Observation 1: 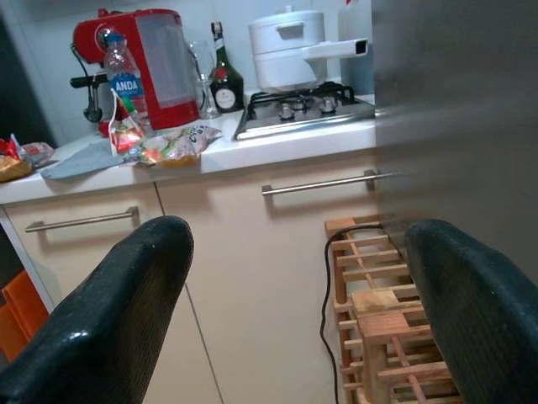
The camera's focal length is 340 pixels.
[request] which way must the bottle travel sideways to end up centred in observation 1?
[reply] Right
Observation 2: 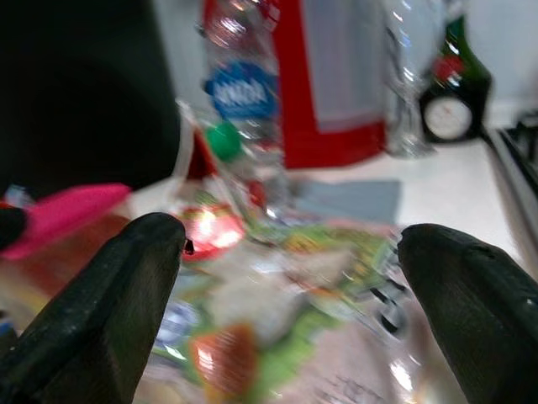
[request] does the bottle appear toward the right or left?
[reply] Right
